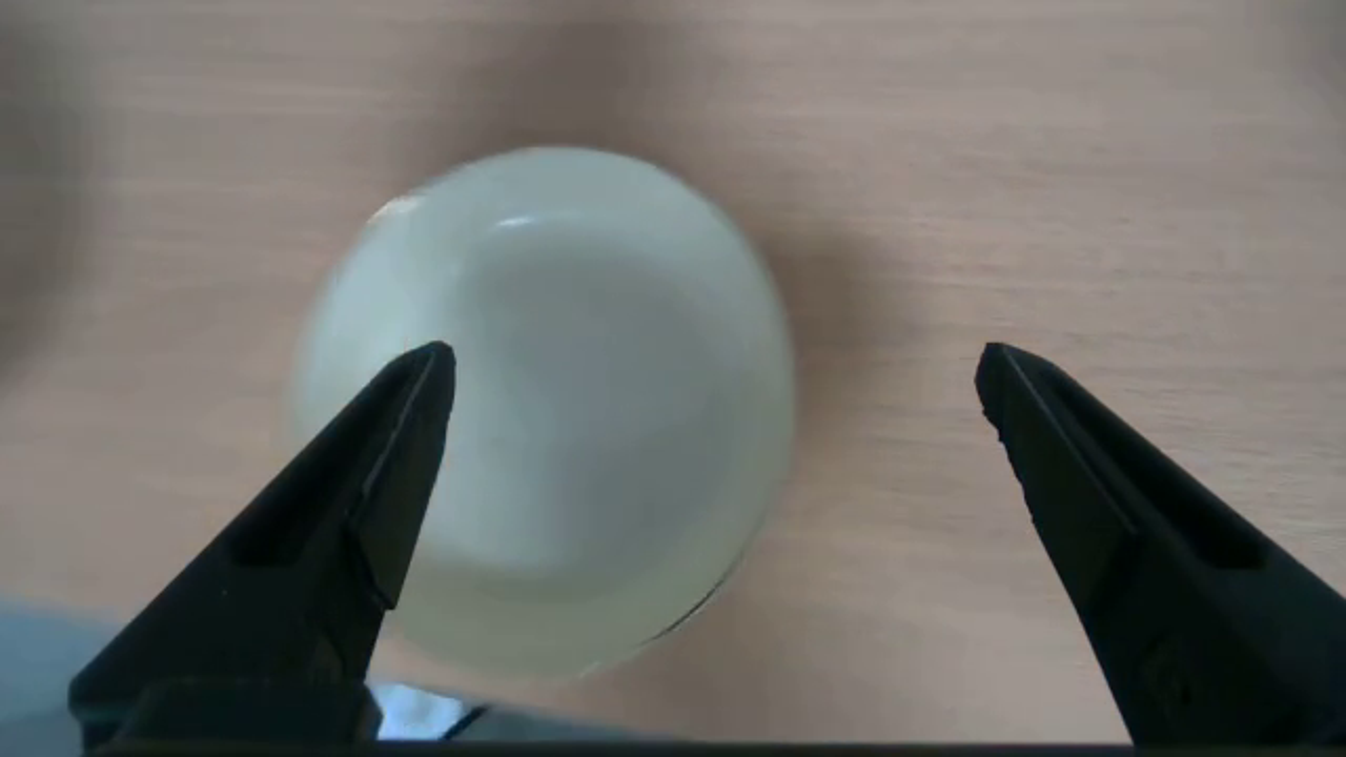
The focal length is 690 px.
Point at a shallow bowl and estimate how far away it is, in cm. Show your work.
Location: (552, 400)
Endpoints: (437, 177), (669, 630)
Size in pixels = √((669 - 437)² + (630 - 177)²) = 509 px
True size ≈ 15.1 cm
Distance = focal length × true size / size in pixels = 690 × 15.1 / 509 = 20.5 cm
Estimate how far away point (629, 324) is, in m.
0.215
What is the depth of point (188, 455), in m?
0.251
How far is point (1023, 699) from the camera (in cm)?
18.5
